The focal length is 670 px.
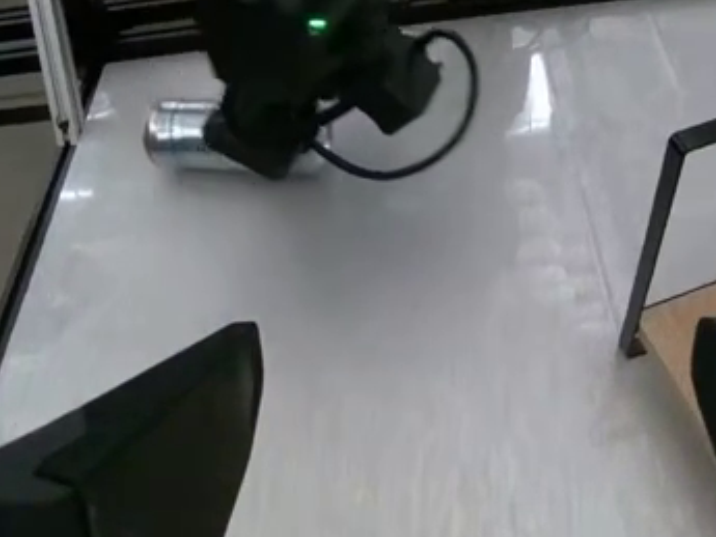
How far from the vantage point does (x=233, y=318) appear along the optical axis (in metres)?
0.466

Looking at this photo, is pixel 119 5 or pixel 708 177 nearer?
pixel 708 177

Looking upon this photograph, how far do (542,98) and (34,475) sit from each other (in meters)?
0.520

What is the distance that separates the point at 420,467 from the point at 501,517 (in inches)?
2.05

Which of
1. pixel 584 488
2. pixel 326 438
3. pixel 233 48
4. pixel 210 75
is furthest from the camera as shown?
pixel 210 75

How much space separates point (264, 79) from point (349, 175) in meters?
0.202

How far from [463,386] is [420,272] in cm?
8.9

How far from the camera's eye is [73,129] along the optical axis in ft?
1.954

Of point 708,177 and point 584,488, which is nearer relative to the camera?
point 584,488

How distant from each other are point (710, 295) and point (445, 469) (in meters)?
0.177

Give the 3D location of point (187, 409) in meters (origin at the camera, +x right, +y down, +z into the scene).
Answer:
(-0.020, 0.016, 0.080)

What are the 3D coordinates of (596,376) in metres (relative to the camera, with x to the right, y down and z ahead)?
(0.143, 0.064, 0.392)

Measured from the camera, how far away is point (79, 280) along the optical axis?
50.9 cm

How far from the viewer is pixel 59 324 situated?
0.491 meters

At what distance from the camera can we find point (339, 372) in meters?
0.427

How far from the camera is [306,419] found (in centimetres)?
41.3

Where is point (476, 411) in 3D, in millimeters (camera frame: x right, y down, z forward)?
(71, 84, 395)

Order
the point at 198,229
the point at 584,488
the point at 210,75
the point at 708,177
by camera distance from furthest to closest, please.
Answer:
the point at 210,75 → the point at 198,229 → the point at 708,177 → the point at 584,488

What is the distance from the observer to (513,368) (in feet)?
1.329

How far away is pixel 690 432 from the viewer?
14.29 inches

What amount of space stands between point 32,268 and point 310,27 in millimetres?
336

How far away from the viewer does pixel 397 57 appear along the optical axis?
40.5cm

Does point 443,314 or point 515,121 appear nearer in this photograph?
point 443,314
